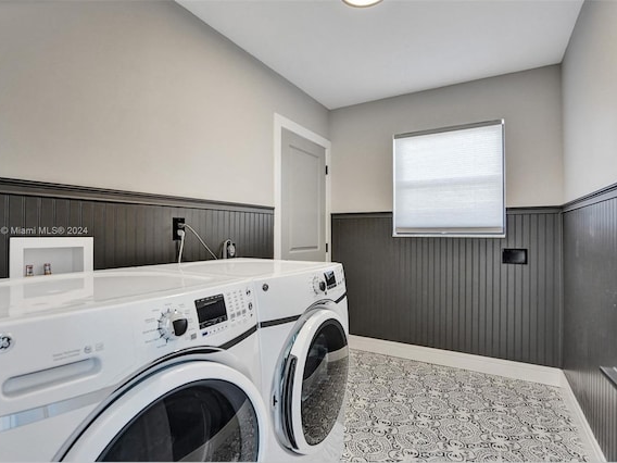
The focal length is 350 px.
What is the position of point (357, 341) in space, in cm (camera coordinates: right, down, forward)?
(45, 102, 327)

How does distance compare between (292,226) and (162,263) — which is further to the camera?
(292,226)

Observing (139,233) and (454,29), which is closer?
(139,233)

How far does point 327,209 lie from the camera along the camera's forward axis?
340 centimetres

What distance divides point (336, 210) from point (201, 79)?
1.82m

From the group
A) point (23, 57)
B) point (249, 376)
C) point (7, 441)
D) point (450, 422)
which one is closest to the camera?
point (7, 441)

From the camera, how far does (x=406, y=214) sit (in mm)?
2999

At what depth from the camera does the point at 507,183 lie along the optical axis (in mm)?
2744

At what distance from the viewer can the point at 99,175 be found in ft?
4.85

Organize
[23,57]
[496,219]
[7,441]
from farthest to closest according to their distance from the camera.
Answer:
[496,219] → [23,57] → [7,441]

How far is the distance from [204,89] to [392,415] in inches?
85.9

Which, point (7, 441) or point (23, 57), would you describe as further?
point (23, 57)

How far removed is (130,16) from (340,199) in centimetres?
224

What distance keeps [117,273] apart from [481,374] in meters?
2.66

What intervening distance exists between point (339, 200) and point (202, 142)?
1.70m

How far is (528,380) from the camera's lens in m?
2.62

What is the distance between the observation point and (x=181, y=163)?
1.86m

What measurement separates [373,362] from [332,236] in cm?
120

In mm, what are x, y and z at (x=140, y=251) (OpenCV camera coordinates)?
(-792, 95, 1631)

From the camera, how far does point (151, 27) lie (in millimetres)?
1700

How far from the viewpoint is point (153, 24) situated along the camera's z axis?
5.61 ft

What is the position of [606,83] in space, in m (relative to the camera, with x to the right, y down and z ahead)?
(1.27, -0.63, 1.55)

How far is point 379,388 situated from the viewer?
2.42 meters
